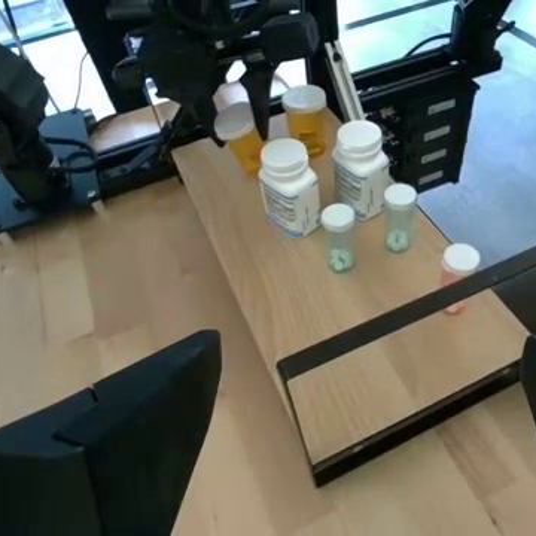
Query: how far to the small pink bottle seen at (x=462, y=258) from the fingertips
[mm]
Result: 260
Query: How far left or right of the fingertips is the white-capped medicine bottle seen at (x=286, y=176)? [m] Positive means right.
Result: -0.047
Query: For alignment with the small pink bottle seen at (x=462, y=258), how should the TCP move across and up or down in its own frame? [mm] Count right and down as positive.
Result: [87, 55]
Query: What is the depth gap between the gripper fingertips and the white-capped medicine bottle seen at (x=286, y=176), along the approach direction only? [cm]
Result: 31.2
